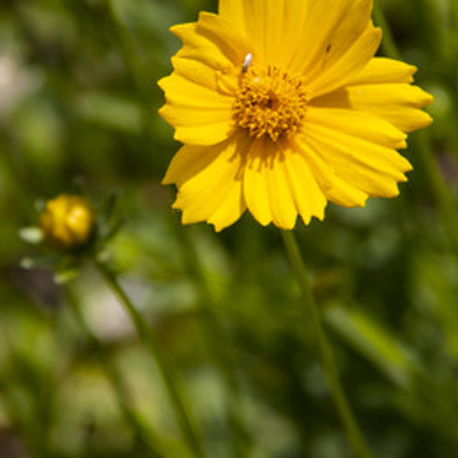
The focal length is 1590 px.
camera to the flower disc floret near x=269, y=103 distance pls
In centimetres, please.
29.0 cm.
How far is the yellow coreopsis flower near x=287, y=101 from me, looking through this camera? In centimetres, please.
29.1 cm.
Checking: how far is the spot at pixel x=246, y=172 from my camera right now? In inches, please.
11.3 in.
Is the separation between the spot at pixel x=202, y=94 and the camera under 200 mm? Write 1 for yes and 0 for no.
0
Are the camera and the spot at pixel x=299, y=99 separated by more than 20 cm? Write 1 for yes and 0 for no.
1
